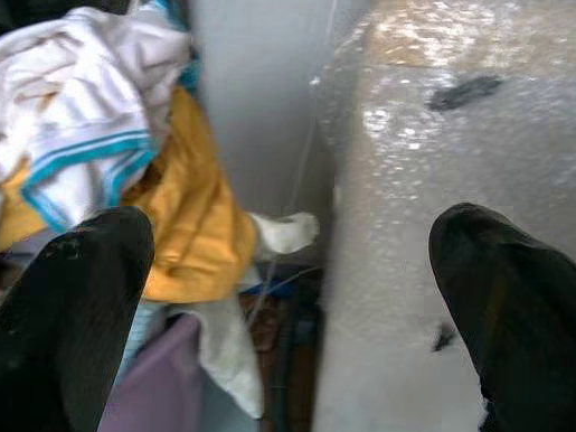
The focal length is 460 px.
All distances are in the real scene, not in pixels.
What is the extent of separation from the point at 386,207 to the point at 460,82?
14.3 centimetres

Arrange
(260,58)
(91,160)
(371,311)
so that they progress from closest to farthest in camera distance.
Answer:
(91,160)
(371,311)
(260,58)

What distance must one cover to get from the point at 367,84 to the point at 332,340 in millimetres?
372

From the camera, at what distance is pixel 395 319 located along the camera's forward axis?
0.549 meters

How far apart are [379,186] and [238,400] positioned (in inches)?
14.72

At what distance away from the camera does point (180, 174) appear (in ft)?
1.420

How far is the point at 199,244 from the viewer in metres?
0.463

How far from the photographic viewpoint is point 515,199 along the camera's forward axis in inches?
17.81

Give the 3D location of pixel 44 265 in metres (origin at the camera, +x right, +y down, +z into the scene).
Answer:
(-0.037, 0.008, 0.068)

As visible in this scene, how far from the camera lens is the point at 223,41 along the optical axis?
94.7 centimetres

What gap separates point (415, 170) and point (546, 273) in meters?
0.402

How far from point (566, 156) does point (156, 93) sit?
381 millimetres

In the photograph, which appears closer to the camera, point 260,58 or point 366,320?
point 366,320

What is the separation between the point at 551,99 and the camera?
0.402 m

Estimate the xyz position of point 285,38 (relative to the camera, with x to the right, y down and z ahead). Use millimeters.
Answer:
(-5, -364, 928)

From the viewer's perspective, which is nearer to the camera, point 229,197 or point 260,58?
point 229,197

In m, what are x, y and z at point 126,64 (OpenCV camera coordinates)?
(-0.147, -0.139, 0.407)

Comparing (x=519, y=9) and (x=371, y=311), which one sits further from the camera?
(x=371, y=311)

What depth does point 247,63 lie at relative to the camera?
3.151 ft

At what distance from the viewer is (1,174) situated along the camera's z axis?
36.3cm

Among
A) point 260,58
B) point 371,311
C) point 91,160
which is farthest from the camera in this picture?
point 260,58

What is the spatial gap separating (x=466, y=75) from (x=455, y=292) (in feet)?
1.198

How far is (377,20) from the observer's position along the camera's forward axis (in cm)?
43.4
